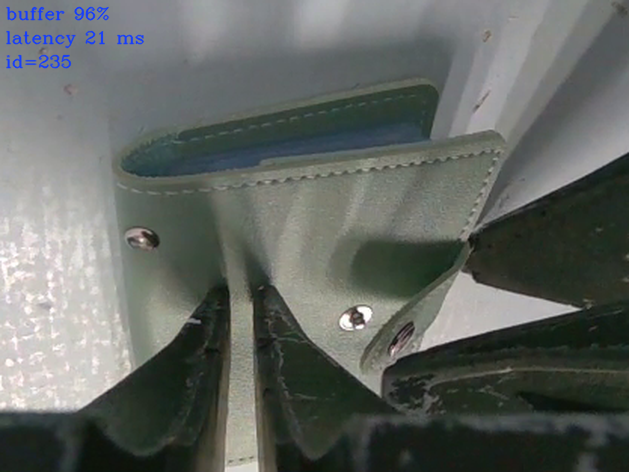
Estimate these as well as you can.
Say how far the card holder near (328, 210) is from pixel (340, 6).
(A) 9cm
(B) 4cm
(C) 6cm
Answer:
B
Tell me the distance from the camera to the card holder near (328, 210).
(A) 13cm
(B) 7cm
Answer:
A
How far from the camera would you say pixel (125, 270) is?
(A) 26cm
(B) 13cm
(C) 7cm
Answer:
B
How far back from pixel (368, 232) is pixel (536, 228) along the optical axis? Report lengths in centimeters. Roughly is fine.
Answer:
3cm.
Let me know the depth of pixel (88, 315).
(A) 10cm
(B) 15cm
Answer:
B
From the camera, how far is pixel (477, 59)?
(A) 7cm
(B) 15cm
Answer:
B
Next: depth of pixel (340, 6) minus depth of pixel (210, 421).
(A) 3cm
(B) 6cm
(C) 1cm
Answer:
A
